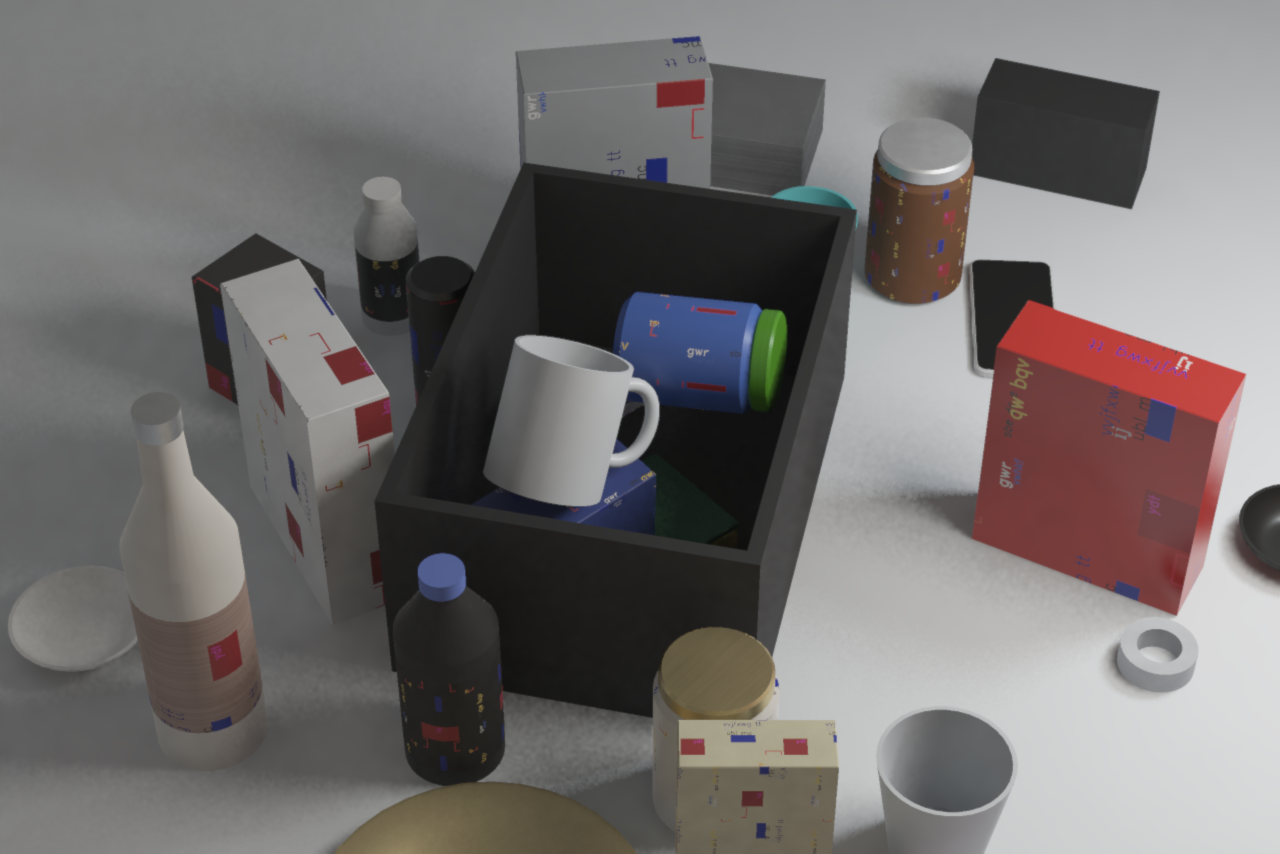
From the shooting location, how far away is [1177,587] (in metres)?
1.783

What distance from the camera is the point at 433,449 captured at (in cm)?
173.8

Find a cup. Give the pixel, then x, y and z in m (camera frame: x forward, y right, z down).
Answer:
(943, 779), at (1.656, 0.202, 0.234)

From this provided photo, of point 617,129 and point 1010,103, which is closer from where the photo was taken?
point 617,129

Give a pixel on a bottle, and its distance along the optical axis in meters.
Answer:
(384, 256), 1.972 meters

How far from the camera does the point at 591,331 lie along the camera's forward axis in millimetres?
2005

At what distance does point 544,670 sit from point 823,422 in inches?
12.08

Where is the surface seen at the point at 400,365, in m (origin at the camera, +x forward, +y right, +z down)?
(2.002, -0.192, -0.049)

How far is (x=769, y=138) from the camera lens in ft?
6.987

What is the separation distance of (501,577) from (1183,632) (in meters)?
0.489

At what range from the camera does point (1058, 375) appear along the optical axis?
1716 mm

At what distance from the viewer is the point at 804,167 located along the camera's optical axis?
2.151m

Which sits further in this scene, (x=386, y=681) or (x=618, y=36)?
(x=618, y=36)

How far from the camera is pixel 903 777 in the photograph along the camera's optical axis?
164.5cm

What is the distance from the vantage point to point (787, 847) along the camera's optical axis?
1.529 m

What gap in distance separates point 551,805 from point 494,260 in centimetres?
41.6

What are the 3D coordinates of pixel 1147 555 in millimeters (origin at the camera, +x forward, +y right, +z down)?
(1779, 362, 92)

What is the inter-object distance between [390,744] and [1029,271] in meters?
0.705

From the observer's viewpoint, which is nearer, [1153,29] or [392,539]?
[392,539]
